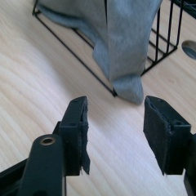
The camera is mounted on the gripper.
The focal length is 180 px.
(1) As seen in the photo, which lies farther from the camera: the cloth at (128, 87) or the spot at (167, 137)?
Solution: the cloth at (128, 87)
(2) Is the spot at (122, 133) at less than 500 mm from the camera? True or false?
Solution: true
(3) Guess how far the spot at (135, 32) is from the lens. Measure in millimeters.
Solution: roughly 169 mm
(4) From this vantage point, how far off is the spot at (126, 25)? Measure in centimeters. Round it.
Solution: roughly 17 cm
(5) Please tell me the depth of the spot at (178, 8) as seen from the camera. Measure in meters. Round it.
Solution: roughly 0.37 m
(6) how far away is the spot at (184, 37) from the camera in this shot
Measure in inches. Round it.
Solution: roughly 13 in
